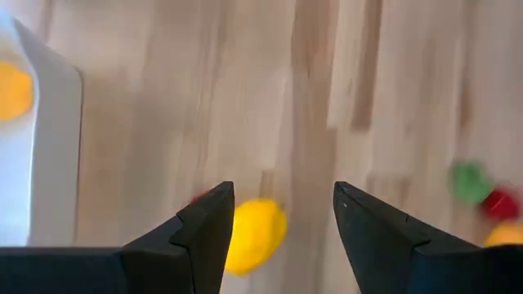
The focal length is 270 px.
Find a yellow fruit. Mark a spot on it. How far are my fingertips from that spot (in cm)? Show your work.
Where the fingertips would meet: at (287, 195), depth ≈ 11.0 cm
Yellow fruit: at (255, 235), depth ≈ 19.7 cm
Forward = object depth − fingertip depth = 19.7 − 11.0 = 8.7 cm
Right of the fingertips ≈ -1.6 cm
Down from the fingertips ≈ 4.5 cm
Total distance = √(forward² + right² + down²) = √(8.7² + (-1.6)² + 4.5²) = 9.9 cm
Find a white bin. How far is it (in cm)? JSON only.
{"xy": [50, 147], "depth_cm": 19.4}
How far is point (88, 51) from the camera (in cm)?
24.0
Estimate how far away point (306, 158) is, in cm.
24.9
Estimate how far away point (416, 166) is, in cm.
25.6
